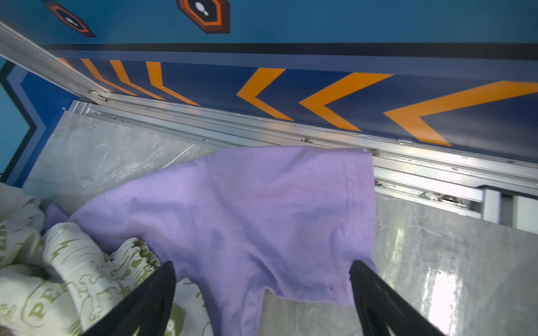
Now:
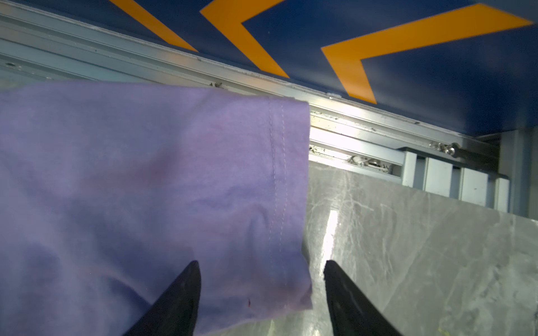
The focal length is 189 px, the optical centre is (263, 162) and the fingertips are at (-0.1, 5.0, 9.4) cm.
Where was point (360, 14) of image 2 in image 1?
[422, 90]
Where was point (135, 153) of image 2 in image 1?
[264, 183]
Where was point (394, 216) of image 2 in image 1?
[466, 244]
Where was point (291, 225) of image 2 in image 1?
[363, 238]
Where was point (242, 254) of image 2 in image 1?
[326, 253]
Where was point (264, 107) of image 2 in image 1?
[340, 156]
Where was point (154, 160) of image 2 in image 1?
[273, 188]
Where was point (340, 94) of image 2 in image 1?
[411, 140]
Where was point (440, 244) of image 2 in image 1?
[530, 280]
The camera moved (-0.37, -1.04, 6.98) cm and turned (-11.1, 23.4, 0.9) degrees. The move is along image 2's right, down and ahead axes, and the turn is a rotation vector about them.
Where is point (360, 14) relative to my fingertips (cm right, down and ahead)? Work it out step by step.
In image 1: (422, 90)
Lens distortion: small
Without the rotation = (422, 90) rotated by (11.1, -23.4, -0.9) degrees = (326, 63)
Parallax in y = 63 - 14 = 49 px
Pixels from centre = 63 - 162 = -99 px
Depth = (focal length * move down - pixels from centre * move ahead) / parallax = (189 * (-1.04) - (-99) * 6.98) / 49 = (-196.56 - (-691.02)) / 49 = 494.46 / 49 = 10.1 cm
Right of the camera ~ 5.2 cm
Down from the camera ~ -7.4 cm
From the fingertips = (right, down, depth) - fingertips = (5.2, -7.4, 10.1) - (-0.1, 5.0, 9.4) = (5.3, -12.4, 0.7) cm
Between the fingers? no
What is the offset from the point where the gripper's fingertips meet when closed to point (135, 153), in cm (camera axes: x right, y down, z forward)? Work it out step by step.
In image 1: (264, 183)
Lens distortion: small
Without the rotation = (264, 183) rotated by (11.1, -23.4, -0.9) degrees = (182, 147)
Parallax in x = 182 - 135 = 47 px
Pixels from centre = 182 - 263 = -81 px
Depth = (focal length * move right - pixels from centre * move ahead) / parallax = (189 * (-0.37) - (-81) * 6.98) / 47 = (-69.93 - (-565.38)) / 47 = 495.45 / 47 = 10.5 cm
Right of the camera = (x - centre x) * depth / focal length = (135 - 263) * 10.5 / 189 = -7.1 cm
Down from the camera = (y - centre y) * depth / focal length = (153 - 162) * 10.5 / 189 = -0.5 cm
From the fingertips = (right, down, depth) - fingertips = (-7.1, -0.5, 10.5) - (-0.1, 5.0, 9.4) = (-7.0, -5.5, 1.1) cm
Between the fingers? no
